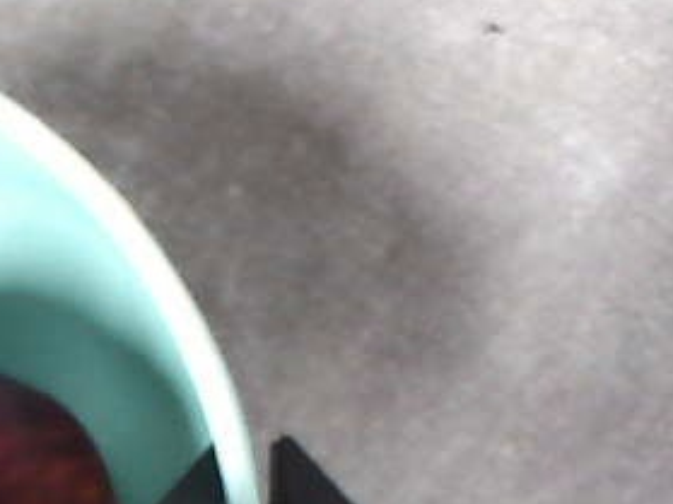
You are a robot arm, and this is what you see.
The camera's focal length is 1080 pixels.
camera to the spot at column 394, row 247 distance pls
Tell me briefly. The spot at column 394, row 247 sits 6.2 in from the camera.
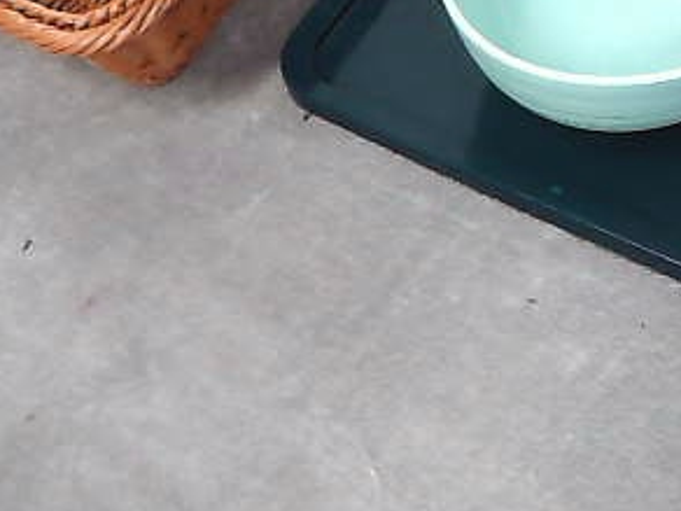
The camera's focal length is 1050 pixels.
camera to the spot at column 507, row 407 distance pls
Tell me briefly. The spot at column 507, row 407 sits 13.2 in from the camera.
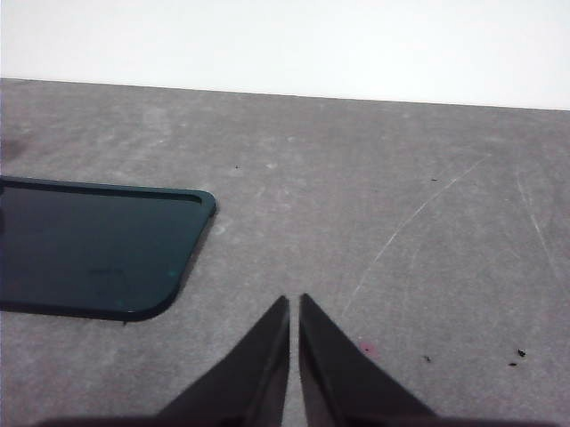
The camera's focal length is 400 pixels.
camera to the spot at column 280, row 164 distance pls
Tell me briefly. The spot at column 280, row 164 sits 18.7 in from the camera.
